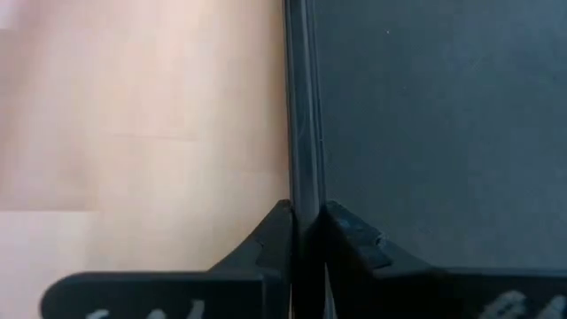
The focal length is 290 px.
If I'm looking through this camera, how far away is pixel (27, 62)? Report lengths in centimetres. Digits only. 12.4
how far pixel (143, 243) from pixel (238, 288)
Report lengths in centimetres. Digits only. 9.2
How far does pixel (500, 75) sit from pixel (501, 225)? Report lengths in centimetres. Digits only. 8.2
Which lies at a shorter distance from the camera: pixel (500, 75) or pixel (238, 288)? pixel (238, 288)
